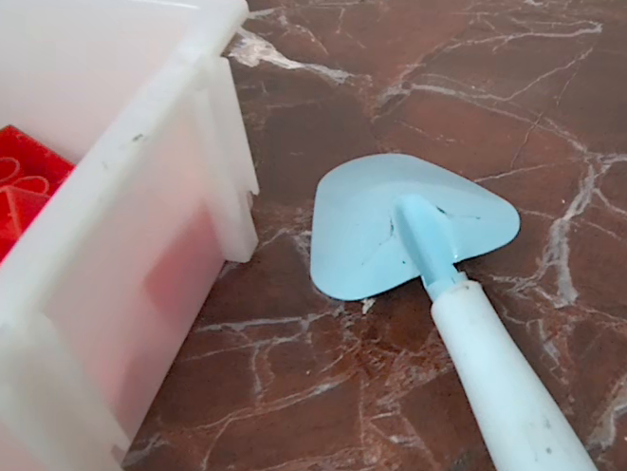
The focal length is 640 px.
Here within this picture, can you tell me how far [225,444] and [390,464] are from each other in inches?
1.92

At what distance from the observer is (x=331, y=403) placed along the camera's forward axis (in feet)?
0.67

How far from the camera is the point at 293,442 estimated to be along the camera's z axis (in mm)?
198

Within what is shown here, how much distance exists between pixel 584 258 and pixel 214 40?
143mm

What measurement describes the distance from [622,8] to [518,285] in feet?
0.69

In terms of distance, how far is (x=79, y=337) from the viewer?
0.17 m

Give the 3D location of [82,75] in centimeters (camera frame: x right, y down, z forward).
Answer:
(-7.2, -5.0, 24.5)

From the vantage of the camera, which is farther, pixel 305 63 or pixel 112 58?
pixel 305 63

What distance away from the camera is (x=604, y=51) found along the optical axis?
314 millimetres

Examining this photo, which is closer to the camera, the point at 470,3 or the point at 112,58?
the point at 112,58

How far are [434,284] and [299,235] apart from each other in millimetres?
73

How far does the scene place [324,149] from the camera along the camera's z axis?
0.941ft

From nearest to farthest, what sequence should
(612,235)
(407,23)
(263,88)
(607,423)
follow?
(607,423) → (612,235) → (263,88) → (407,23)

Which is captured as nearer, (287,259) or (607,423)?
(607,423)

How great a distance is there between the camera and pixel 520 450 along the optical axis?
15.7 centimetres

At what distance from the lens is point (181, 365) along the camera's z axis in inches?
8.76

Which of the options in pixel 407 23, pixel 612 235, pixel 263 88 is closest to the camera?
pixel 612 235

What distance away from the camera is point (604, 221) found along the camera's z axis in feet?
0.78

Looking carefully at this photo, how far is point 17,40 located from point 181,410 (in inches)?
4.96

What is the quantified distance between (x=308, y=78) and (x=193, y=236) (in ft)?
0.44

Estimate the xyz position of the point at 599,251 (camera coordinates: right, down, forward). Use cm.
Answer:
(10.9, 0.6, 22.7)

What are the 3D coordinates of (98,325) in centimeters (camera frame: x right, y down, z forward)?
(-4.9, 2.1, 17.5)

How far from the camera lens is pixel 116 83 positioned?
24.2 centimetres
